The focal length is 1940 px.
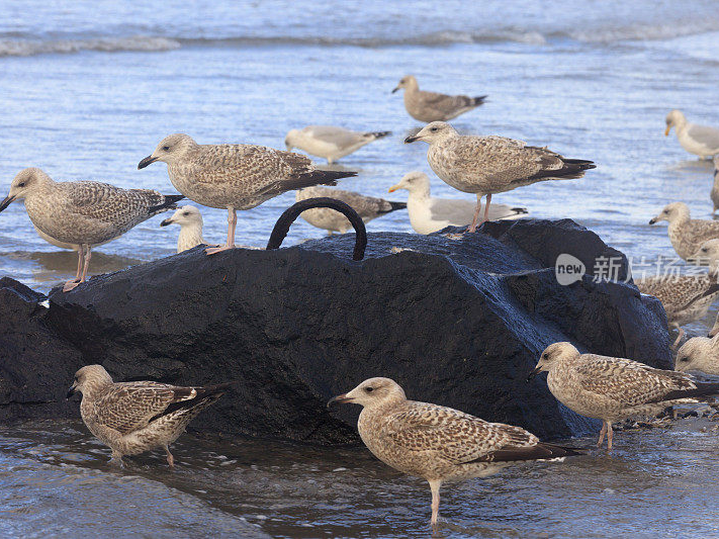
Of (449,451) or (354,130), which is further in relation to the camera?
(354,130)

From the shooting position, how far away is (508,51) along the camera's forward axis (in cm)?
5500

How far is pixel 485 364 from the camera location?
1025 cm

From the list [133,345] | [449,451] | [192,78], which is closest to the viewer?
[449,451]

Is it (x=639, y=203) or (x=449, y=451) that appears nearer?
(x=449, y=451)

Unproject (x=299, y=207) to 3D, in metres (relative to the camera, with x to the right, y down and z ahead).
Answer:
(-0.30, -0.31, 9.64)

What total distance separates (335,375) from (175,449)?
3.05 feet

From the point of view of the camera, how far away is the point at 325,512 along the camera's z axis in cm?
862

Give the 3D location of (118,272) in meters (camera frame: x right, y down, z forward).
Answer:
(-1.38, 0.02, 11.13)

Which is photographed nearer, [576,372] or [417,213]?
[576,372]

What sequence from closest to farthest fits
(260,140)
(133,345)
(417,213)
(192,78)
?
(133,345), (417,213), (260,140), (192,78)

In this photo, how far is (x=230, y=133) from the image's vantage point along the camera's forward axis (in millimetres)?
28266

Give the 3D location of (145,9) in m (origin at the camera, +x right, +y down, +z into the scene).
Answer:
(-6.25, -7.57, 56.52)

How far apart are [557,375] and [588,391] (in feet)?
0.75

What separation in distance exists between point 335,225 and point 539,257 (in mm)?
8364

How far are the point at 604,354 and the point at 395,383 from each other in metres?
3.42

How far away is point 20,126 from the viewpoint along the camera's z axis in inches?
1087

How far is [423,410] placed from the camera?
908 centimetres

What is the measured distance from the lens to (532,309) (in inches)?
458

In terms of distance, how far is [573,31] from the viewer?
6323 cm

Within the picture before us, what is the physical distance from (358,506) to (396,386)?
693 mm

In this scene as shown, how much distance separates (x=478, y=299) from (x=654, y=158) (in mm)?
20755

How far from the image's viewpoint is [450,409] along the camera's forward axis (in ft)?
30.5
